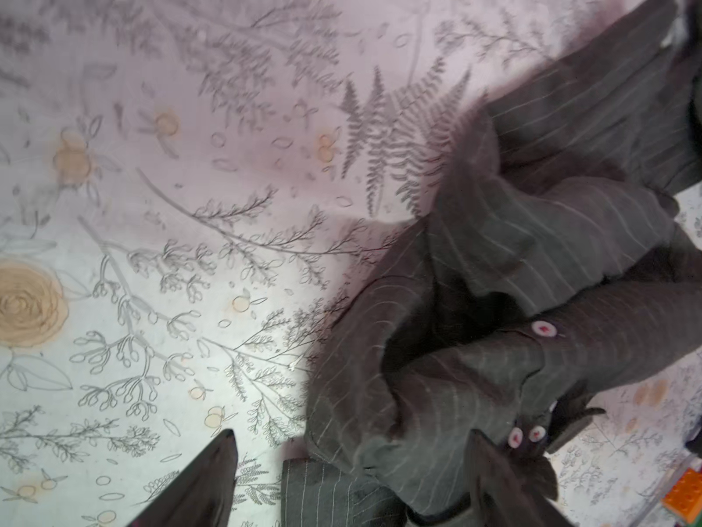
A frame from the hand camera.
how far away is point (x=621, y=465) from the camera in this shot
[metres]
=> ~0.362 metres
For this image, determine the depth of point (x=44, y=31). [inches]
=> ~4.8 inches
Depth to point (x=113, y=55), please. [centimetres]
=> ~13.0 centimetres
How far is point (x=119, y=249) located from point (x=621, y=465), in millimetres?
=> ~563 millimetres
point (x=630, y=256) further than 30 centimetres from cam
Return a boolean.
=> False
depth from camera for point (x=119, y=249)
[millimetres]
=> ~142 millimetres
